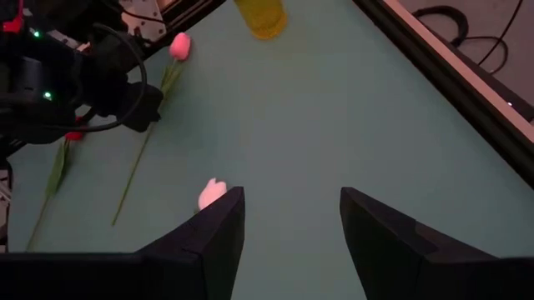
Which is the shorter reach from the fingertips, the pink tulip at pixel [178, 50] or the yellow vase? The yellow vase
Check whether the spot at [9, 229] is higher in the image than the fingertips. No
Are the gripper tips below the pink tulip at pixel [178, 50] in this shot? Yes
